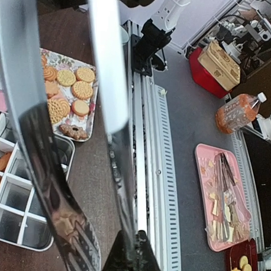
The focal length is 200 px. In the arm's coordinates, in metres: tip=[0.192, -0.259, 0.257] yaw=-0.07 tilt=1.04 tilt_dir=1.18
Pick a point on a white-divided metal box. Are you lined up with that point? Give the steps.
White-divided metal box: at (18, 195)
Spot straight below the gripper: (58, 237)
Offset right in the image ≈ -0.075 m
Offset up in the image ≈ 0.056 m
Image right, in the arm's axes = (cos(yaw), sin(yaw)) = (cos(-0.07), sin(-0.07)) = (0.998, -0.070)
Image up, in the arm's axes = (-sin(yaw), cos(yaw)) = (0.070, 0.998)
Move = offset right × image right + offset up × image up = -0.075 × (0.998, -0.070) + 0.056 × (0.070, 0.998) = (-0.071, 0.061) m
Target = tip + move = (0.192, -0.259) + (-0.071, 0.061) = (0.121, -0.198) m
Length of the move = √((-0.071)² + 0.061²) = 0.094 m
Lined up (within 0.02 m)? 0.094 ≥ 0.02, so no
